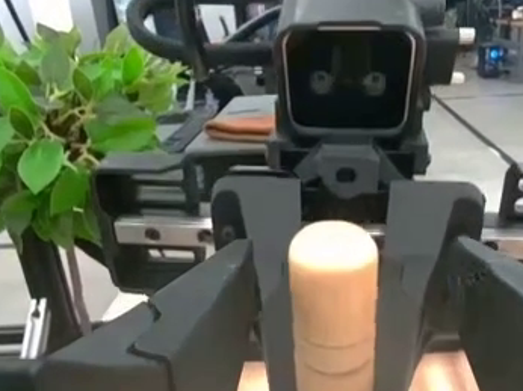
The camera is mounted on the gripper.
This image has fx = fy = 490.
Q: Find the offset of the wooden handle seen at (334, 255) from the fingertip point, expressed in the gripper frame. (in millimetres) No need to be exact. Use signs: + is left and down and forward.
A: (+6, -12, -20)
